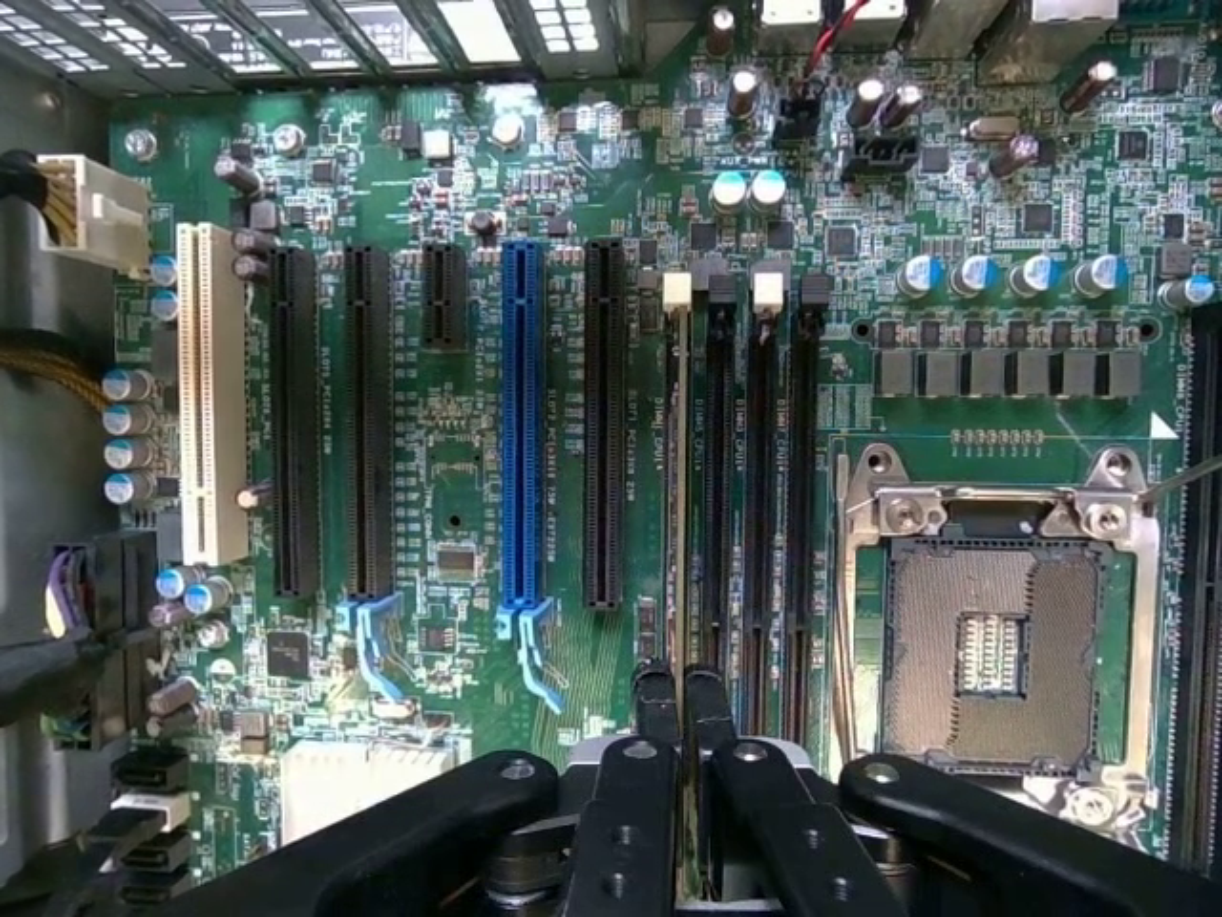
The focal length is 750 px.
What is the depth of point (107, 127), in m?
0.201
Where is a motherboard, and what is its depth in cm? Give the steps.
Position in the image: (749, 362)
Opposite edges: (114, 454), (1189, 426)
Size in pixels = √((1189 − 114)² + (454 − 426)²) = 1075 px
Real size ≈ 27.0 cm
Depth = focal length × real size ÷ size in pixels = 750 × 27.0 ÷ 1075 = 18.8 cm
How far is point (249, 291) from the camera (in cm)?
19.8
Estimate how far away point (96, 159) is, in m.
0.201
